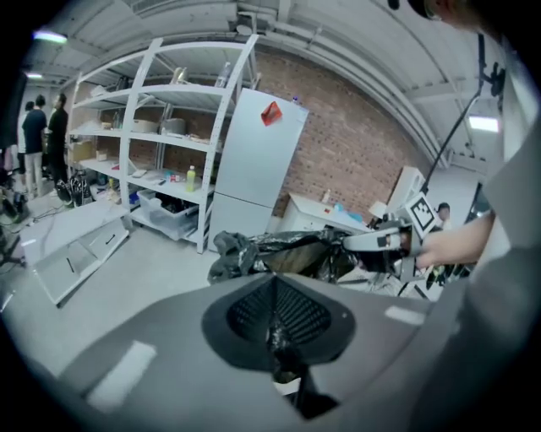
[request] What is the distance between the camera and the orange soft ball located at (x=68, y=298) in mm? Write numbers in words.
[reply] no orange soft ball visible
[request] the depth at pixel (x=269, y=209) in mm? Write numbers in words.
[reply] one thousand one hundred seventeen millimetres
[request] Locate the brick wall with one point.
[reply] (x=337, y=160)
